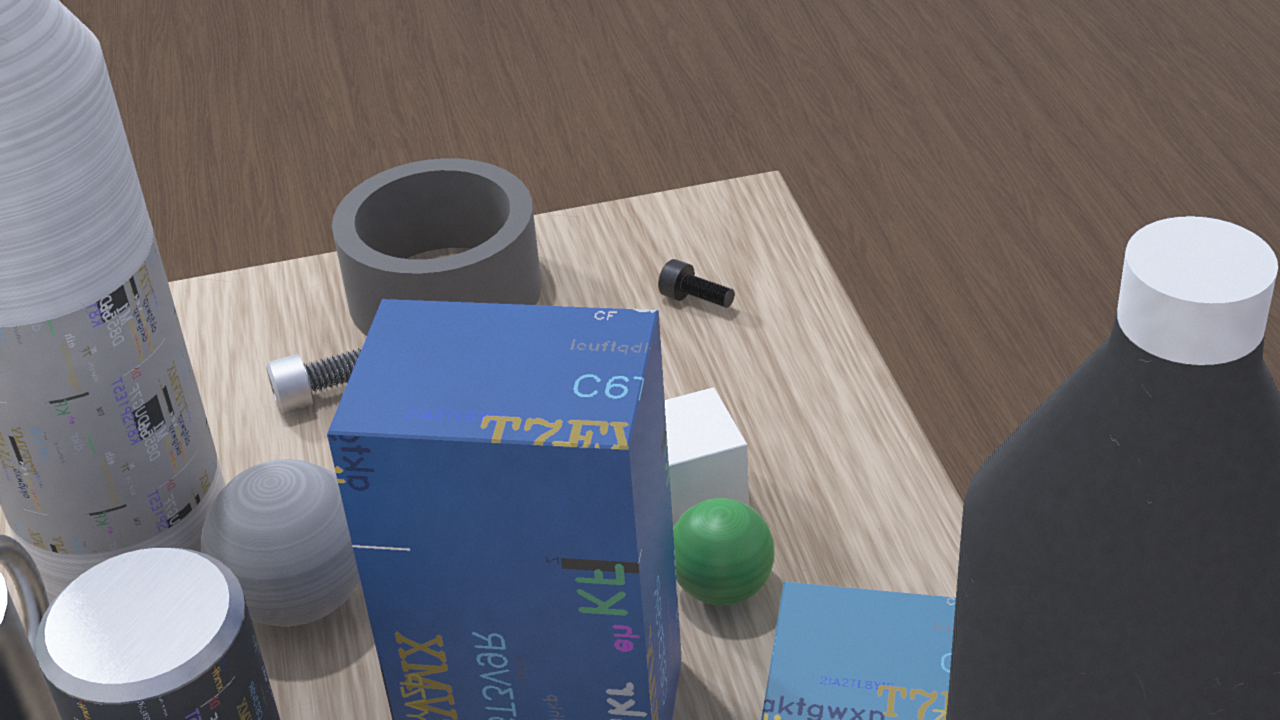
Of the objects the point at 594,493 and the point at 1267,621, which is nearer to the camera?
the point at 1267,621

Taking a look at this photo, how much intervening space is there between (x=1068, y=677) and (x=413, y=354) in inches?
10.13

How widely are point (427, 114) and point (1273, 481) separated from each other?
2.042 meters

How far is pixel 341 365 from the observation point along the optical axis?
82.1 cm

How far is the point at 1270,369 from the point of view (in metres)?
1.846

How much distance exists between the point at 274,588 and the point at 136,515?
66mm

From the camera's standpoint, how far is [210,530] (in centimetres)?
69.0

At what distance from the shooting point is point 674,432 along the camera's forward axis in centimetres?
73.8

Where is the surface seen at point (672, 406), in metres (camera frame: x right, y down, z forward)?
(0.014, 0.020, 0.751)

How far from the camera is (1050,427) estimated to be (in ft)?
1.289

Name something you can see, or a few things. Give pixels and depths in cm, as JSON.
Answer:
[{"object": "bolt", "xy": [686, 283], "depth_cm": 86.2}, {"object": "ball", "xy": [284, 541], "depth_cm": 67.7}]

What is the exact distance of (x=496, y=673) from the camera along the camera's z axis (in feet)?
1.991

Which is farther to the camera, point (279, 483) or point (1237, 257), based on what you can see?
point (279, 483)

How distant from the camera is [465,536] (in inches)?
22.26

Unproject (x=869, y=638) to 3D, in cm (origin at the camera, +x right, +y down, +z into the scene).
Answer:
(8.5, 10.4, 65.7)

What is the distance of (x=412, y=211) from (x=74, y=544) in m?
0.272

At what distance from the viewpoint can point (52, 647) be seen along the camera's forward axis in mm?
553

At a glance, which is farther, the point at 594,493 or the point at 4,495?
the point at 4,495
